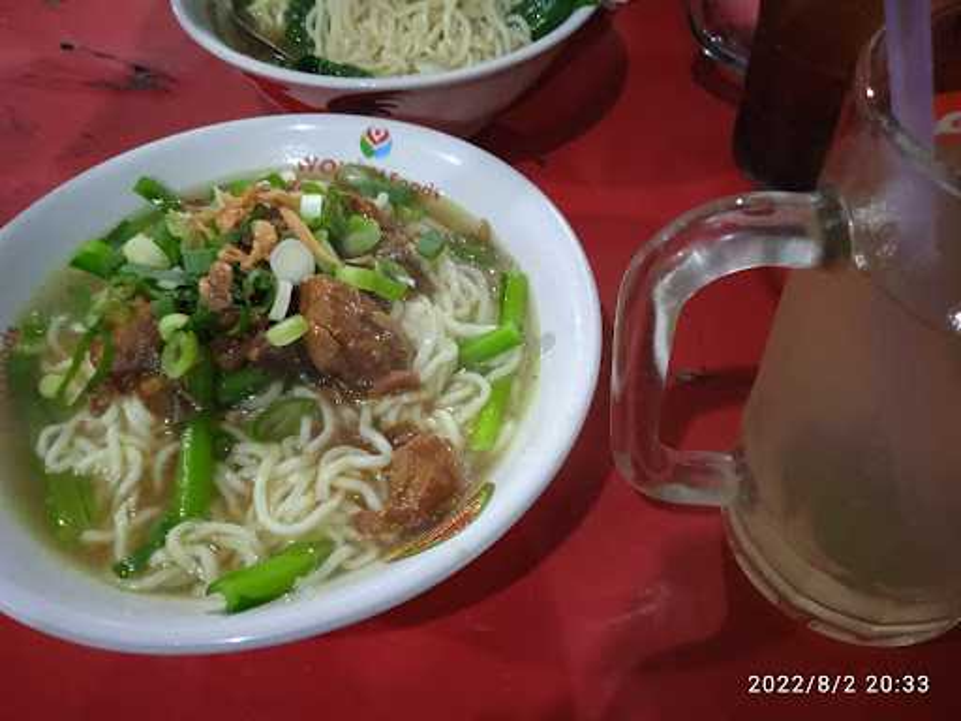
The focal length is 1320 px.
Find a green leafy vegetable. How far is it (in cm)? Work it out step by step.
Position in the image: (183, 492)
Endpoints: (128, 577), (213, 421)
Apparent span = √((213 − 128)² + (577 − 421)²) = 178 px
Physical span ≈ 6.3 cm
Distance from the camera = focal length × physical span ÷ apparent span = 1320 × 6.3 ÷ 178 = 46.7 cm
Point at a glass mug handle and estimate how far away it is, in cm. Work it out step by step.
Position in the image: (663, 305)
Endpoints: (625, 477), (764, 192)
Apparent span = √((764 − 625)² + (477 − 192)²) = 317 px
Physical span ≈ 8.4 cm
Distance from the camera = focal length × physical span ÷ apparent span = 1320 × 8.4 ÷ 317 = 35.0 cm
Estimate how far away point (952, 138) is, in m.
0.372
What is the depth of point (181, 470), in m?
0.474
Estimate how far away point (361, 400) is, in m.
0.503
